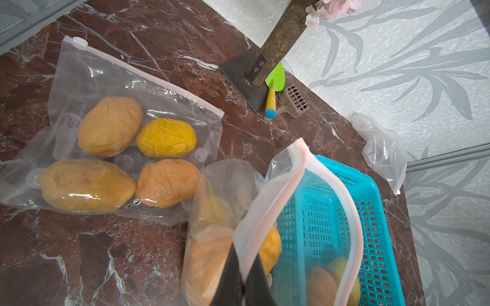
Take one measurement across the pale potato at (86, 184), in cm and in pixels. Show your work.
Actual size: about 5.8 cm
Opposite edges: (86, 211), (88, 158)
Size in the image = sqrt((88 - 86)^2 + (211 - 158)^2) = 53 px
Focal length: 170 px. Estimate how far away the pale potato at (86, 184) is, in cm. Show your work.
Distance from the camera = focal length * actual size / size in the image = 170 * 5.8 / 53 = 18.6 cm
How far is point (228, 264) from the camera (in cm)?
7.5
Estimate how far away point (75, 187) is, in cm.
18.6
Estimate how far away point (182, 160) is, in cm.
26.4
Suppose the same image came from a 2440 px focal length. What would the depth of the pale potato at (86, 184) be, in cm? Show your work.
Distance from the camera = focal length * actual size / size in the image = 2440 * 5.8 / 53 = 267.0 cm
